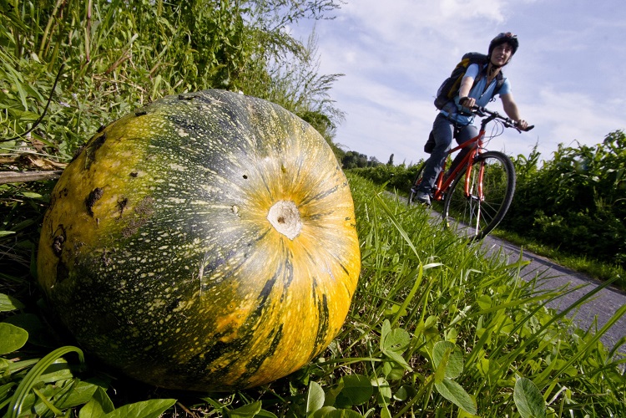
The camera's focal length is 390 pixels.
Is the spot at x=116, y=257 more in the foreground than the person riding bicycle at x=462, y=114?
yep
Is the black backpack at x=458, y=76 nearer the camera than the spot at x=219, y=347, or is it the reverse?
Pretty sure it's the spot at x=219, y=347.
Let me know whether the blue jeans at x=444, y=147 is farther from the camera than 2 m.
yep
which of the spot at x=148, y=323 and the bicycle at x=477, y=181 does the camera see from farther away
It would be the bicycle at x=477, y=181.
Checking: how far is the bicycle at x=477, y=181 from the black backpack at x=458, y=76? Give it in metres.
That's roughly 0.80 m.
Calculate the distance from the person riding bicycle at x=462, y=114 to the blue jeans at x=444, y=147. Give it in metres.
Roughly 0.30 m in a straight line.
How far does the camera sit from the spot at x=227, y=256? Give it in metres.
Around 0.98 m.
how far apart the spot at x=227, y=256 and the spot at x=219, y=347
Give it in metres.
It's about 0.23 m.
